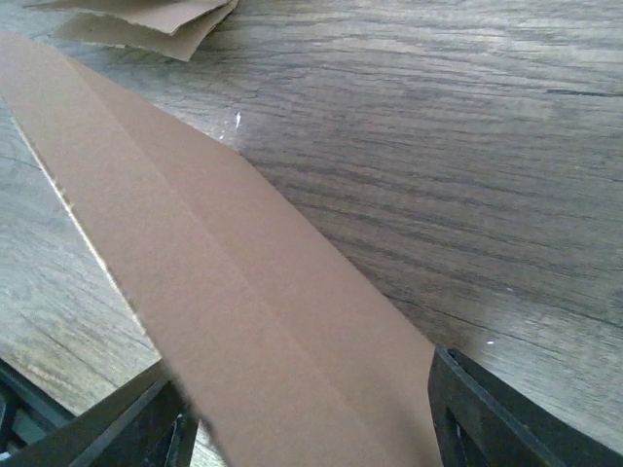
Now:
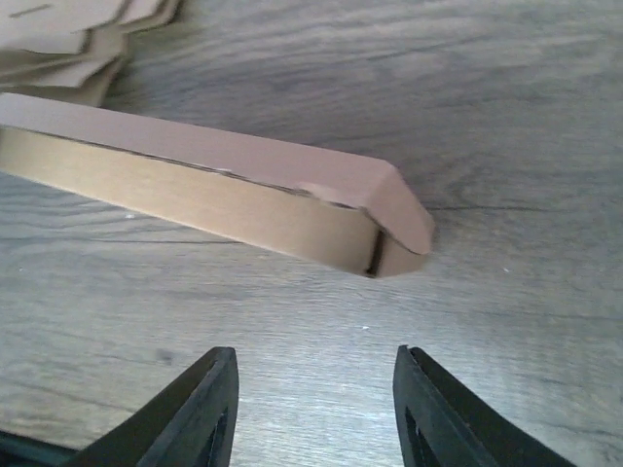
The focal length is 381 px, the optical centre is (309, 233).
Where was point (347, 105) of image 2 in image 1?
[498, 143]
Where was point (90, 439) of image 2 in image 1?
hidden
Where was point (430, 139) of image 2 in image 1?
[607, 223]
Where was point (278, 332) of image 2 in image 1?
hidden
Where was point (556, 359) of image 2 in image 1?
out of view
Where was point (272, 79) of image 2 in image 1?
[406, 81]
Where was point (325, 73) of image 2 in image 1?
[480, 93]
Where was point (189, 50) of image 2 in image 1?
[309, 17]
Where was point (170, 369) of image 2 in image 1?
hidden
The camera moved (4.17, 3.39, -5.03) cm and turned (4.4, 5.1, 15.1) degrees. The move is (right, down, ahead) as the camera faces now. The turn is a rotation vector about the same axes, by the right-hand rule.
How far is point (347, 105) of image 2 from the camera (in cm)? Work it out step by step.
Same point in image 1: (498, 143)
Lens distortion: small
Without the rotation = (498, 143) rotated by (-4.4, -5.1, -15.1) degrees = (431, 137)
Shift in x = 431 - 347 = 84 px
Pixels from centre = 431 - 309 = 122 px
Depth = (focal length × move right - pixels from centre × move ahead) / shift = (381 × 4.17 - 122 × (-5.03)) / 84 = (1588.77 - (-613.66)) / 84 = 2202.43 / 84 = 26.2 cm
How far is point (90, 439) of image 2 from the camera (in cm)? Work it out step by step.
Same point in image 1: hidden, so can't triangulate
Estimated depth ≈ 32.0 cm
